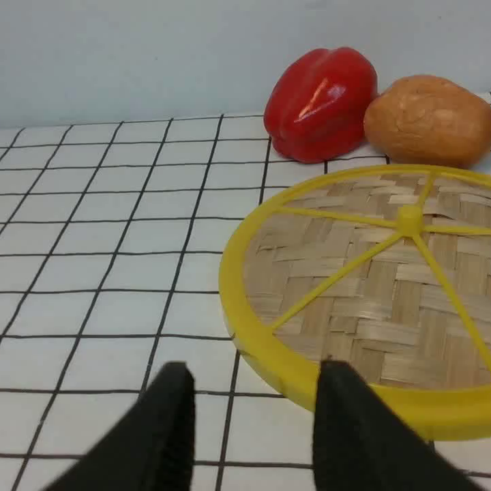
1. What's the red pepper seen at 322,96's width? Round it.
7 centimeters
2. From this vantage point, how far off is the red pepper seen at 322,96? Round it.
45 centimeters
